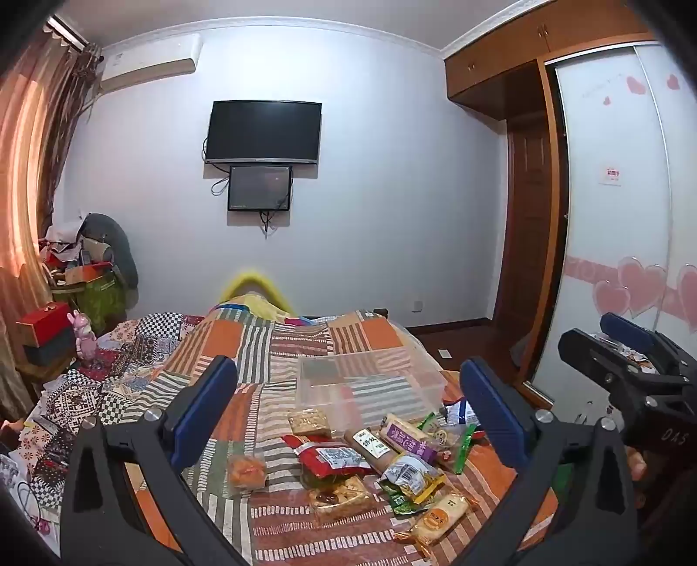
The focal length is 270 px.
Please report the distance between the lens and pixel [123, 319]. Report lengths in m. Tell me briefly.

The distance between the lens and pixel [123, 319] is 1.41m.

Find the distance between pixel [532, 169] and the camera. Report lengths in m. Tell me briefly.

The camera is separated from pixel [532, 169] by 1.75m.

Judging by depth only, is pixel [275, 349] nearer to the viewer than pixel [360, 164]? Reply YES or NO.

YES

